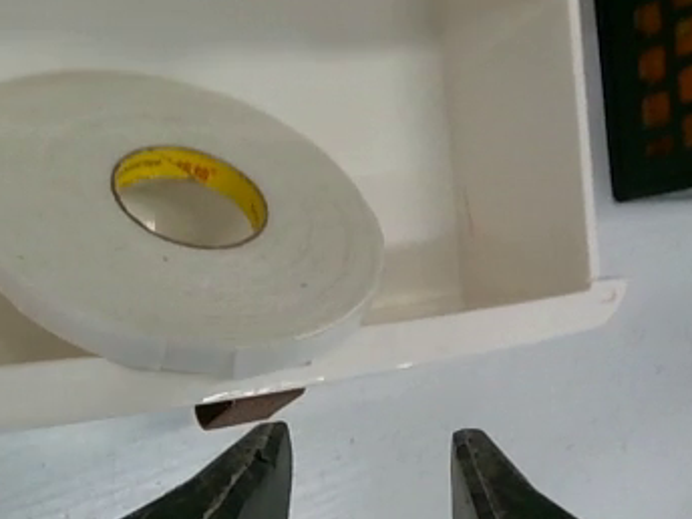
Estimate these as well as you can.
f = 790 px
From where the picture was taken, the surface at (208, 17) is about 11.1 in away.
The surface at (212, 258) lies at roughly 8.2 in from the camera.
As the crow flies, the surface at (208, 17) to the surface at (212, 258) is 4.3 in.
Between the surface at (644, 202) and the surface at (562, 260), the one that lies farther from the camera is the surface at (644, 202).
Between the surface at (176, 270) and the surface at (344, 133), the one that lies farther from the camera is the surface at (344, 133).
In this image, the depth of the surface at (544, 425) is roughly 13.8 in.
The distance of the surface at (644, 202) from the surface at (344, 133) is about 7.2 in.
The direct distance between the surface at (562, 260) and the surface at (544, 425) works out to 4.2 in.
